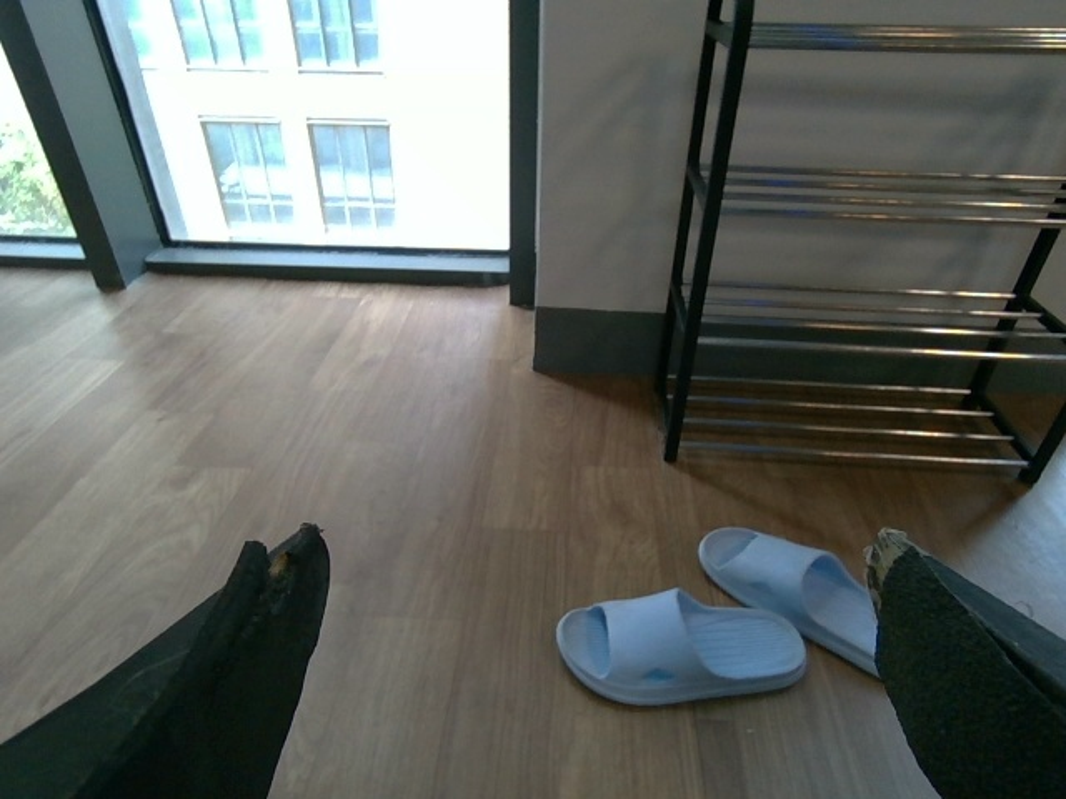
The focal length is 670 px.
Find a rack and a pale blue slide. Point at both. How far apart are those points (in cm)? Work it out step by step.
Rack: at (975, 337), depth: about 102.4 cm
Pale blue slide: at (768, 573), depth: about 70.3 cm
Difference across the image: about 52.3 cm
Depth difference = 102.4 - 70.3 = 32.1 cm
Total distance = sqrt(difference across the image^2 + depth difference^2) = sqrt(52.3^2 + 32.1^2) = 61.4 cm
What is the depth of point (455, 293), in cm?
138.4
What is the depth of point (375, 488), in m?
0.865
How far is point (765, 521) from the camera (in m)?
0.813
